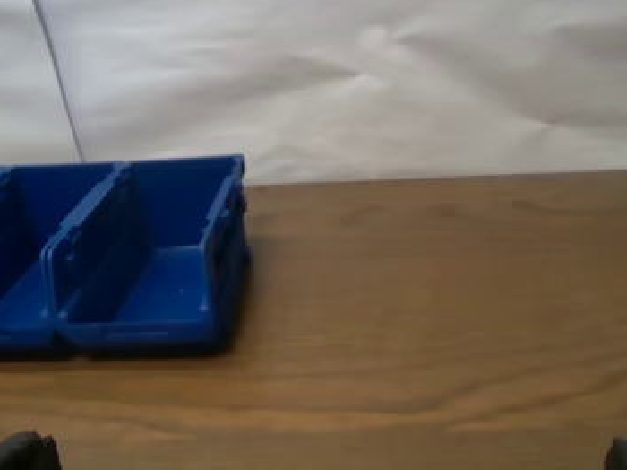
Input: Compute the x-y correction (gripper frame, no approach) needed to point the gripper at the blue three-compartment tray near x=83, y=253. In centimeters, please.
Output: It's 16.6 centimeters left and 10.0 centimeters down.
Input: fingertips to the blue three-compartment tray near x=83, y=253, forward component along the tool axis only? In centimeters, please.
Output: Roughly 25.3 centimeters ahead of the tips.
